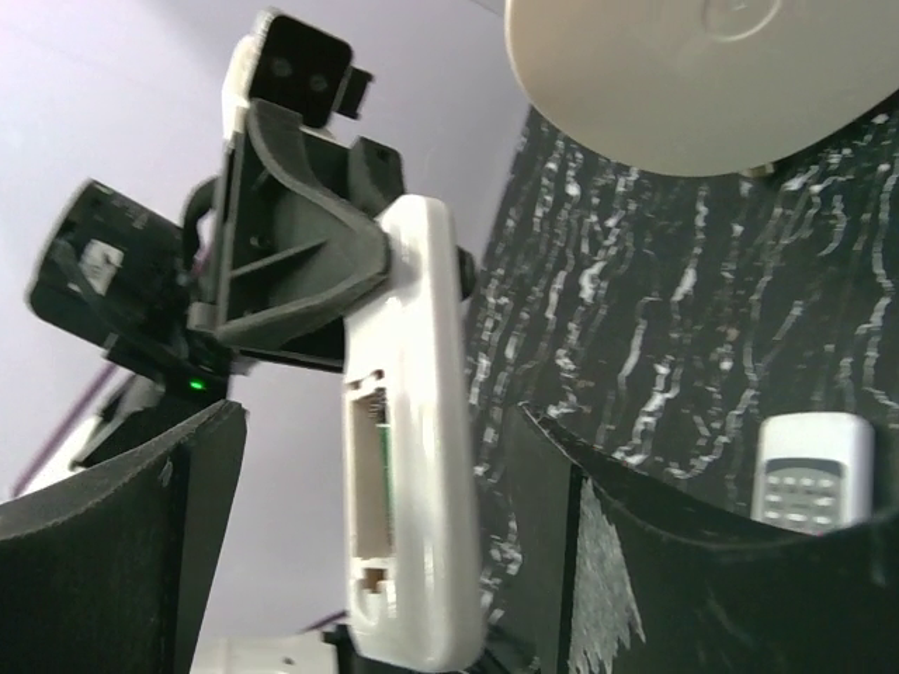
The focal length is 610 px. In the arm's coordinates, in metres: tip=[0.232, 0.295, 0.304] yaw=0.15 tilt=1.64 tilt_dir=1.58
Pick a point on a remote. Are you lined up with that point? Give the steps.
Remote: pixel (812, 476)
Going straight down, the gripper lands at: (435, 436)
Offset right in the picture: about -0.032 m (measured parallel to the ground, though from here the point appears right of the landing spot)
Offset up in the picture: about 0.091 m (measured parallel to the ground, though from here the point appears below the landing spot)
Picture right, in the arm's axes = (cos(yaw), sin(yaw)) = (cos(0.15), sin(0.15)) = (0.989, 0.149)
Picture up, in the arm's axes = (-sin(yaw), cos(yaw)) = (-0.149, 0.989)
Move = offset right * picture right + offset up * picture up = -0.032 * (0.989, 0.149) + 0.091 * (-0.149, 0.989) = (-0.045, 0.085) m
Target = tip + move = (0.232, 0.295) + (-0.045, 0.085) = (0.187, 0.380) m
Length of the move = sqrt((-0.045)^2 + 0.085^2) = 0.096 m
Lined up (within 0.02 m)? 0.096 >= 0.02, so no
